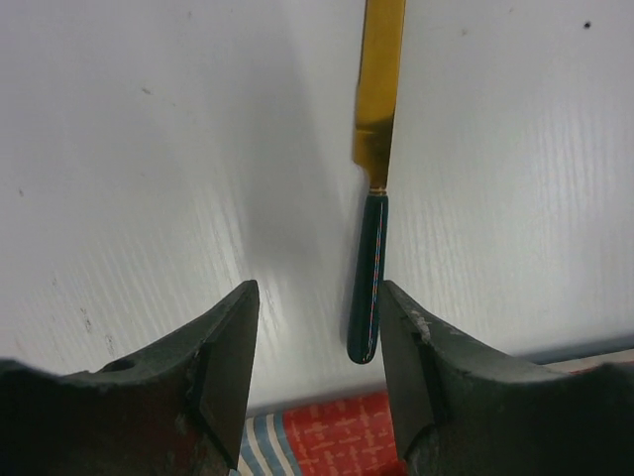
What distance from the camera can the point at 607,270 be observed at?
18.5cm

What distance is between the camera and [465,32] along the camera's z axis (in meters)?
0.155

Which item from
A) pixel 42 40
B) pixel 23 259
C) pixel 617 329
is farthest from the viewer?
pixel 617 329

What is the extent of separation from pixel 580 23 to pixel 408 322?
14.8 centimetres

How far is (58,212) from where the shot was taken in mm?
168

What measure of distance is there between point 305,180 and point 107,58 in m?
0.093

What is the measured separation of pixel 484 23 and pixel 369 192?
82 millimetres

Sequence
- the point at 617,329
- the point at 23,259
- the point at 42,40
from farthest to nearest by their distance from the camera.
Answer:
1. the point at 617,329
2. the point at 23,259
3. the point at 42,40

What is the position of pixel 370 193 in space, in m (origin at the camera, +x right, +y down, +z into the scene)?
(0.021, -0.019, 0.169)

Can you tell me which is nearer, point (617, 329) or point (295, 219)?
point (295, 219)

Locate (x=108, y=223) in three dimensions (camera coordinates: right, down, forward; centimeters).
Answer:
(-9.5, -0.6, 17.1)

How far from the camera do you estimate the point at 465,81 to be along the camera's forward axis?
160 millimetres

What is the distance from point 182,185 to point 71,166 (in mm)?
47

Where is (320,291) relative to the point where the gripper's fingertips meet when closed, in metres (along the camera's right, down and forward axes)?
(0.001, 0.006, 0.034)

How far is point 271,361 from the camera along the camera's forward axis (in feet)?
0.630

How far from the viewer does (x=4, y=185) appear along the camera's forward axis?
165 mm

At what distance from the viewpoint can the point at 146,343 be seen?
187 mm

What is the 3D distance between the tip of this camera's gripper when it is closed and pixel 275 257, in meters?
0.036

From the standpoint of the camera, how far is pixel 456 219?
176mm

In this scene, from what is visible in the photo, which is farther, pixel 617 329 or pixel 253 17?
pixel 617 329

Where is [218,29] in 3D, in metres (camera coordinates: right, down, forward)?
(-0.041, -0.082, 0.151)

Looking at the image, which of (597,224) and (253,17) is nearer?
(253,17)

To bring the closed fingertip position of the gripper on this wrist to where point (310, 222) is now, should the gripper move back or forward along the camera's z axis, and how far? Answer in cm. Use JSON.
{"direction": "forward", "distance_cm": 2.4}

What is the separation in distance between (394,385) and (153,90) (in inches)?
5.67

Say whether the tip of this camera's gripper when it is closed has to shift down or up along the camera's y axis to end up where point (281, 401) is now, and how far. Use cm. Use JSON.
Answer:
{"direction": "down", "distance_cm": 6.5}

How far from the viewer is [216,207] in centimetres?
17.0

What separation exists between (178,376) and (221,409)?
3.0cm
